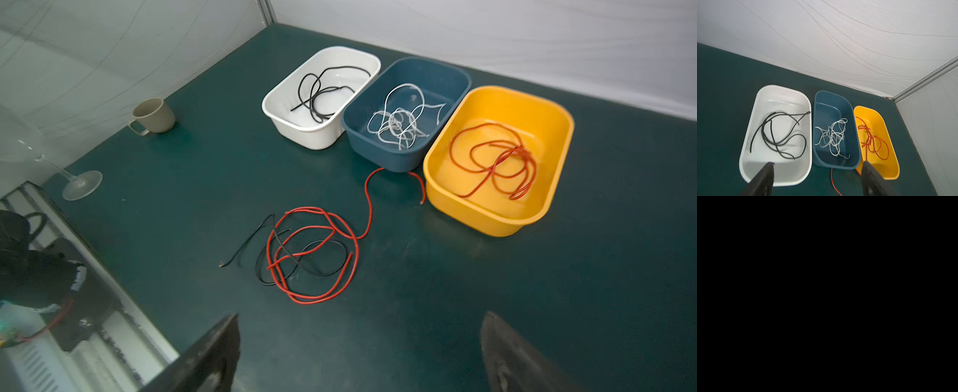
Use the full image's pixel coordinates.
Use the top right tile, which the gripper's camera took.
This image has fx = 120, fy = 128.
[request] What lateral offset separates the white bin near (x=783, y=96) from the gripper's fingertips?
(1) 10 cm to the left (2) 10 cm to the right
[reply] (1) 10 cm to the left
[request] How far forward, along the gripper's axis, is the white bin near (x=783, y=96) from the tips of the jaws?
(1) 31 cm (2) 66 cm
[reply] (1) 31 cm
